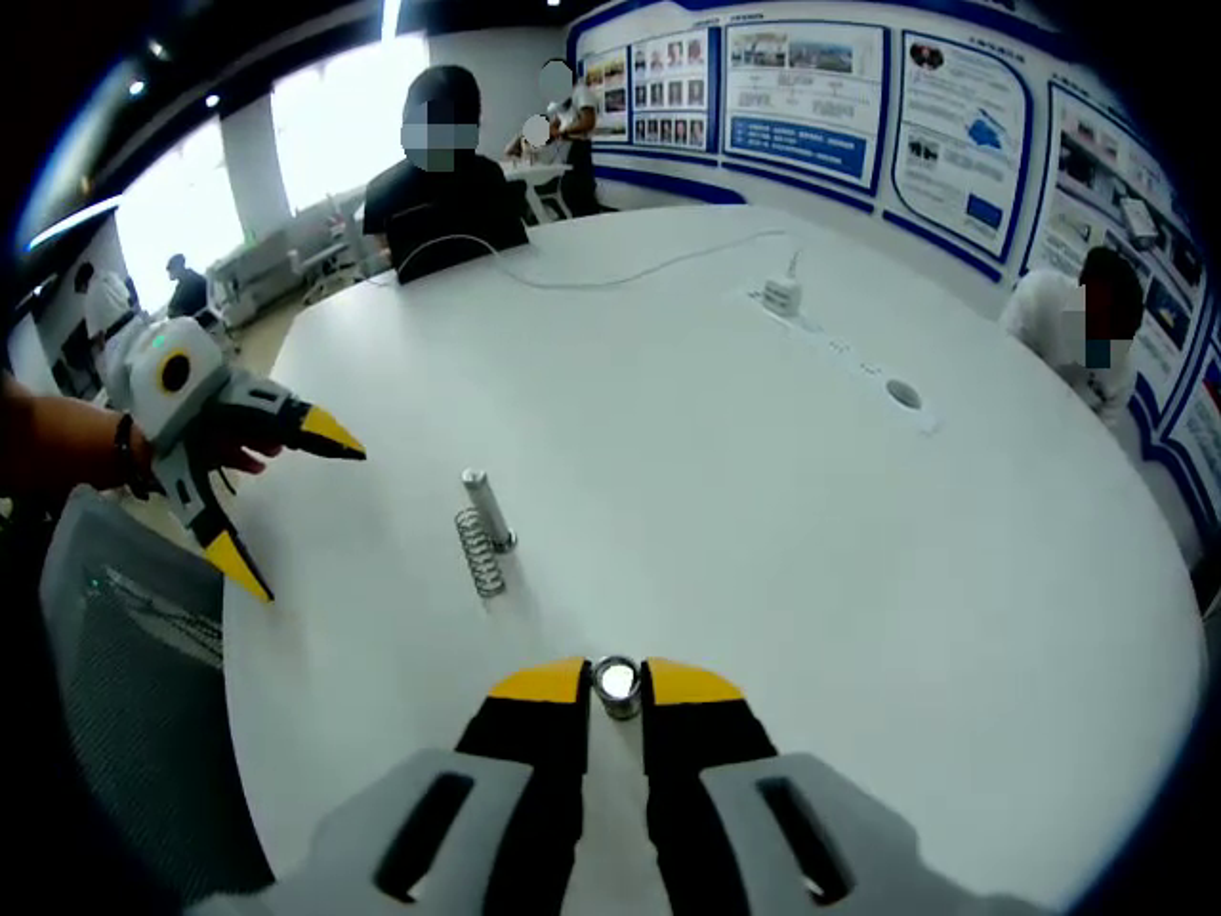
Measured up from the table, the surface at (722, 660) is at 0 inches.
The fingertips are 2 inches off the table.
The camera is 7 inches above the table.
